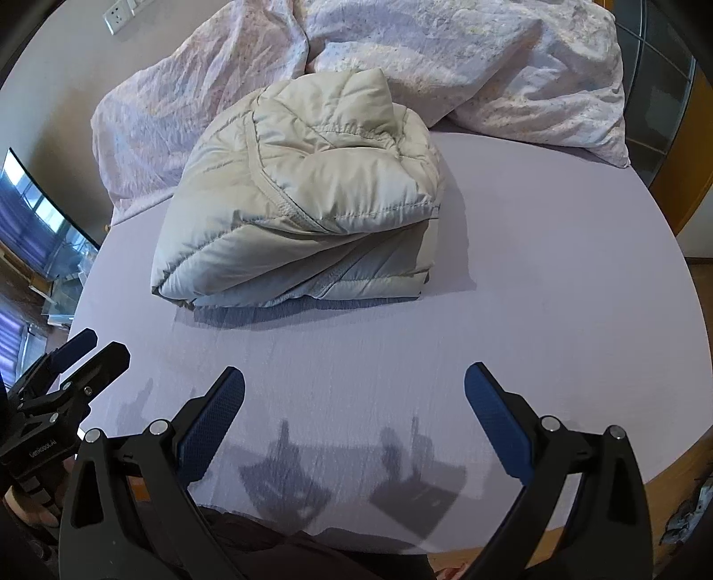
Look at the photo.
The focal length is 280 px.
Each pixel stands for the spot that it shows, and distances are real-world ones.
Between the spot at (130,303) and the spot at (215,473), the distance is 29.5 centimeters.
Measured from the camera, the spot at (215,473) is 19.7 centimeters away.
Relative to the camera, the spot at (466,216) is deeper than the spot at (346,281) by 5.0 centimeters.
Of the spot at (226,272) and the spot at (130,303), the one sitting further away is the spot at (130,303).
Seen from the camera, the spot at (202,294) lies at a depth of 21.6 centimeters.
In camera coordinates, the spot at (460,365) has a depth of 21.7 centimeters.
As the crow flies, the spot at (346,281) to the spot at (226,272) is 10.1 centimeters.
